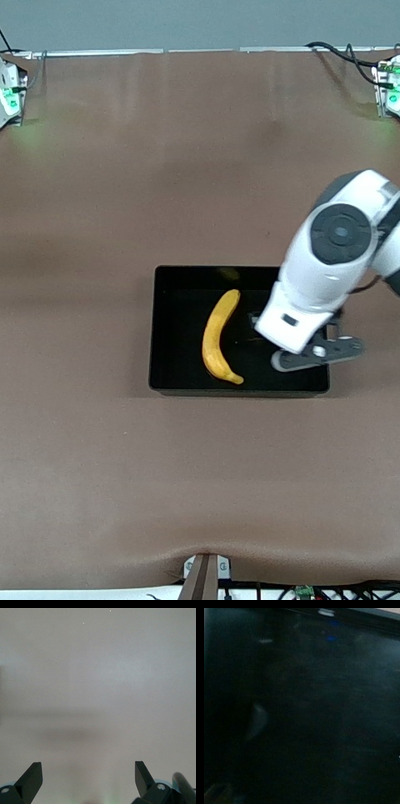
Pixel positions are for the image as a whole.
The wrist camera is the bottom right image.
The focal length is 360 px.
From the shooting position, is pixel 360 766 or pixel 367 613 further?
pixel 360 766

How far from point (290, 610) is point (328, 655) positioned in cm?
4.9

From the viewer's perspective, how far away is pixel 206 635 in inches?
8.71

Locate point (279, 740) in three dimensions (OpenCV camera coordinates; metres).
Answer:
(-0.019, 0.029, 0.328)

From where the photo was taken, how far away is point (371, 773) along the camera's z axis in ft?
1.069

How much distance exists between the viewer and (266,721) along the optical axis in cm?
32.5

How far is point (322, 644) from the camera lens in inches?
11.99

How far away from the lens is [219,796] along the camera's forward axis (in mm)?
149

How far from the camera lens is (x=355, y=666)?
0.306 m

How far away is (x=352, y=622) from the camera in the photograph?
11.56 inches

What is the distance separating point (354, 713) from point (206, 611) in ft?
0.507

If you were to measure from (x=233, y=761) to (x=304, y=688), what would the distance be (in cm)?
9.0

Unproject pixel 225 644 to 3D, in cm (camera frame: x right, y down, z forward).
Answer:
(-5.1, -4.2, 25.4)

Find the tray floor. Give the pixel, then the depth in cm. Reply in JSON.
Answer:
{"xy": [304, 722], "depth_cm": 32.2}

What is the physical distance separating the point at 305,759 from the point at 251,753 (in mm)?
47

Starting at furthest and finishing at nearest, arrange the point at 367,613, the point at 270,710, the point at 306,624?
the point at 270,710
the point at 306,624
the point at 367,613

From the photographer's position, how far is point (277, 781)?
0.336 meters

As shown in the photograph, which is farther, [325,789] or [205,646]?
[325,789]
